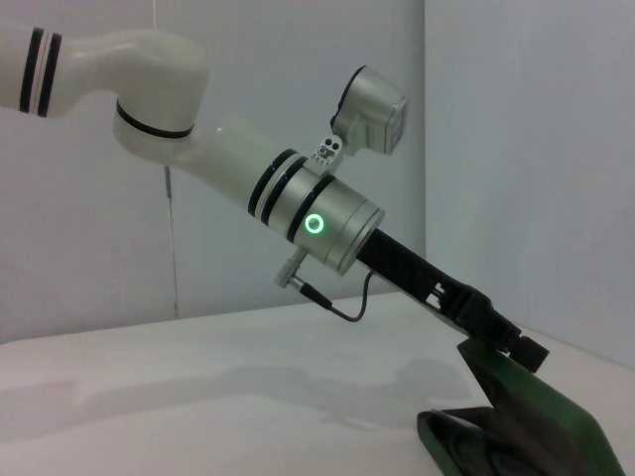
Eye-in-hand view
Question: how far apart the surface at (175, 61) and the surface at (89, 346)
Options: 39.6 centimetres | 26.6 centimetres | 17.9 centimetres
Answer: 39.6 centimetres

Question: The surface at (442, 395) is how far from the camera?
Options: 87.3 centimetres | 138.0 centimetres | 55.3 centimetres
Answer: 55.3 centimetres

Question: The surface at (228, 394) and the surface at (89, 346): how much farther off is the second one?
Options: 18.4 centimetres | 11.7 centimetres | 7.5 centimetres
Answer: 11.7 centimetres

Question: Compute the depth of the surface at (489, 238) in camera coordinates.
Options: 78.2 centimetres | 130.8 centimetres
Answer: 78.2 centimetres

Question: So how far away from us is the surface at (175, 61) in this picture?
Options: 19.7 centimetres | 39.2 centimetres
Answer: 39.2 centimetres

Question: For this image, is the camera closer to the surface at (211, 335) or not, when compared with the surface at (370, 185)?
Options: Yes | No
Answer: Yes

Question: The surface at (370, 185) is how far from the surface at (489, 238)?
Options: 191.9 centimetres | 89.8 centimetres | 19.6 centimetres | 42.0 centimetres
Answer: 19.6 centimetres

